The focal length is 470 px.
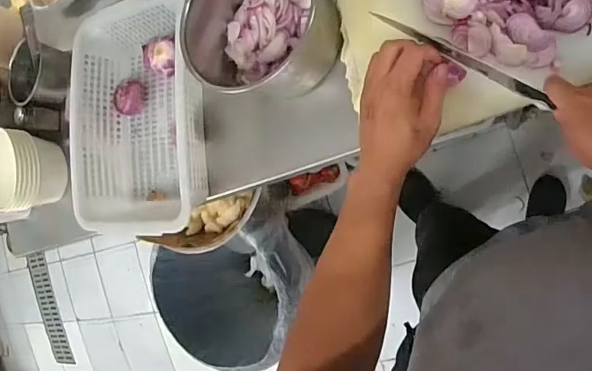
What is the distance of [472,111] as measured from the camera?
0.494 metres

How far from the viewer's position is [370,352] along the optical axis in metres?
0.425

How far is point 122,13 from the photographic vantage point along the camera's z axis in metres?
0.656

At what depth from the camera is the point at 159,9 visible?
0.638m

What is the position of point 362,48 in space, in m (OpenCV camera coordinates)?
(0.076, -0.160, 0.531)

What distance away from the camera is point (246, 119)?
663 millimetres

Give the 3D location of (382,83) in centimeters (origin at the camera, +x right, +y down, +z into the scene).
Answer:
(8.3, -9.9, 44.6)

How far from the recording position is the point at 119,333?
83.23 inches

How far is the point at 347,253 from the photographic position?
435mm

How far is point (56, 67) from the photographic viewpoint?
799mm

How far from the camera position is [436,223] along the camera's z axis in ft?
2.854
